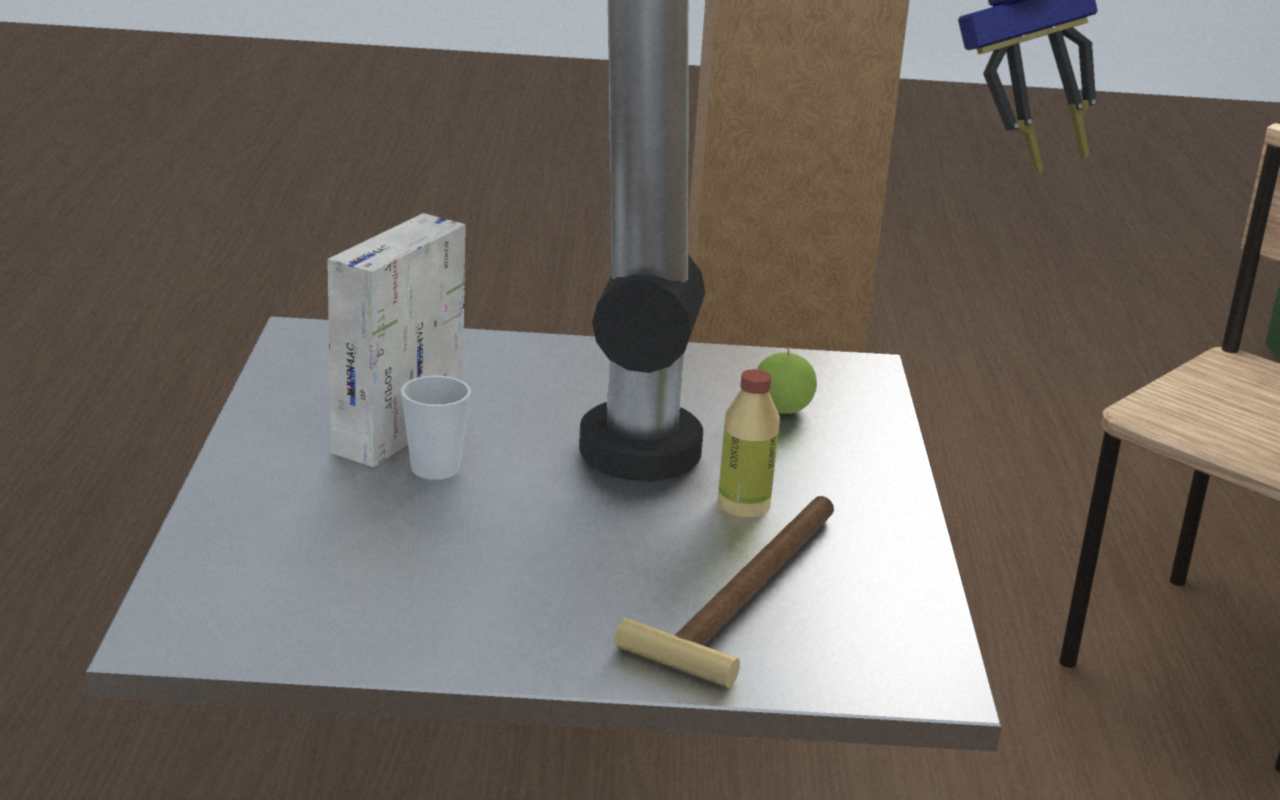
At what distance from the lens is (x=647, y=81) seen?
5.540 ft

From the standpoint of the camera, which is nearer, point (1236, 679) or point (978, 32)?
point (978, 32)

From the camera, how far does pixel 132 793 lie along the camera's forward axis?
250.4 cm

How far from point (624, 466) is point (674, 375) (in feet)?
0.353

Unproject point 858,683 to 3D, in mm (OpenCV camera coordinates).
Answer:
(190, 246, 1542)

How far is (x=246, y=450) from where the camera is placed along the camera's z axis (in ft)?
6.089

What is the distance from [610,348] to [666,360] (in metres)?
0.058

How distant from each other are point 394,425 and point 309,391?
18.1 cm

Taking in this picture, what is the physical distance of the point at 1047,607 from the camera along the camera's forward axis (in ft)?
10.148

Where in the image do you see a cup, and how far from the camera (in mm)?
[435,424], 1787 mm

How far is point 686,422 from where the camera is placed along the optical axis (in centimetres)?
189.7

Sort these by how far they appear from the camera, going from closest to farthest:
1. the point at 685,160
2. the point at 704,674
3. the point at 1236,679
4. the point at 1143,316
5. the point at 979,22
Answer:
1. the point at 704,674
2. the point at 979,22
3. the point at 685,160
4. the point at 1236,679
5. the point at 1143,316

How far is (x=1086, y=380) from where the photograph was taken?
3.960 m

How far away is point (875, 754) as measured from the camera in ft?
8.817

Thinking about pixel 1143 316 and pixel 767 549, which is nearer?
pixel 767 549

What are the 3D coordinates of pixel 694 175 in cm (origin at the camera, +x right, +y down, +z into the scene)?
(9.4, -38.9, 307.2)

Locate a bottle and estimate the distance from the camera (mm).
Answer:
(749,448), 1758 mm

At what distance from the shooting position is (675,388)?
1.845m

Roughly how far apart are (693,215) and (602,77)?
9.931 ft
